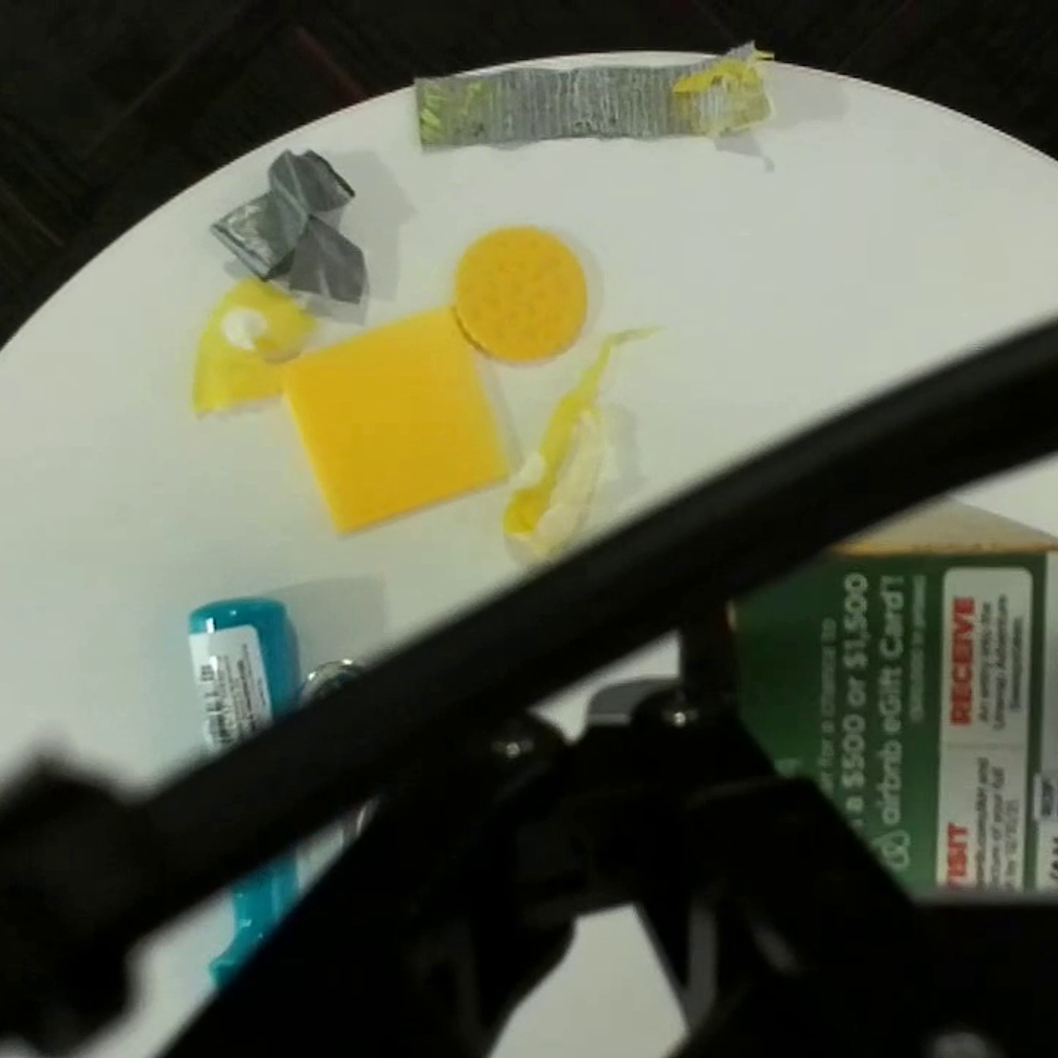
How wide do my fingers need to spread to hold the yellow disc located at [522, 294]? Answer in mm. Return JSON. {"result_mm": 47}
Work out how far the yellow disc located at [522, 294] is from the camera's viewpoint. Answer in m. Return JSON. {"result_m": 0.383}
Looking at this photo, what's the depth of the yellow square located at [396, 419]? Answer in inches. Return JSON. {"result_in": 14.9}
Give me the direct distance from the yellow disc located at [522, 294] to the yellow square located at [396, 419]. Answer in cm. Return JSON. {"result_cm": 6.3}
